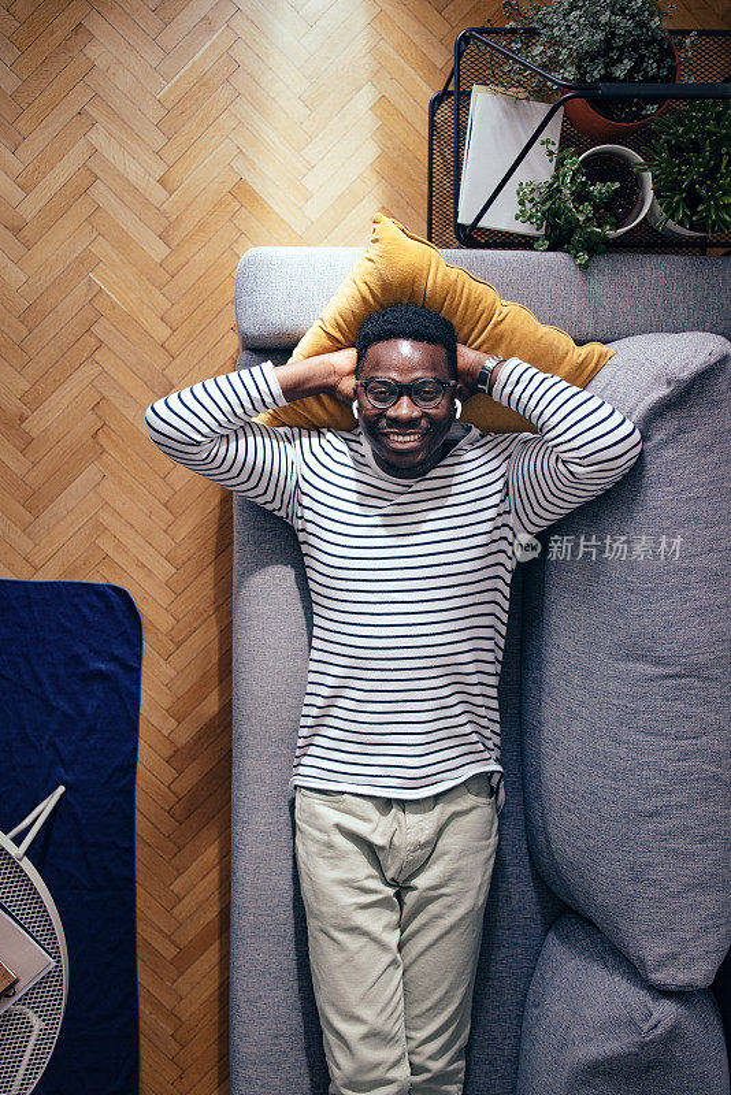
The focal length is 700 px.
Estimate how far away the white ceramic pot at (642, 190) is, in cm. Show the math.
Edge pixels: (601, 144), (632, 229)
Actual size ≈ 20.2 cm
Size in pixels = √((632 − 601)² + (229 − 144)²) = 90 px
Depth = focal length × actual size ÷ size in pixels = 700 × 20.2 ÷ 90 = 157.1 cm
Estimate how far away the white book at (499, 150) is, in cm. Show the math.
Edge pixels: (519, 98), (498, 231)
Actual size ≈ 30.7 cm
Size in pixels = √((519 − 498)² + (231 − 98)²) = 135 px
Depth = focal length × actual size ÷ size in pixels = 700 × 30.7 ÷ 135 = 159.2 cm
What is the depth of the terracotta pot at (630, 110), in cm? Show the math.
Edge pixels: (571, 125), (679, 56)
Actual size ≈ 28.9 cm
Size in pixels = √((679 − 571)² + (125 − 56)²) = 128 px
Depth = focal length × actual size ÷ size in pixels = 700 × 28.9 ÷ 128 = 158.0 cm
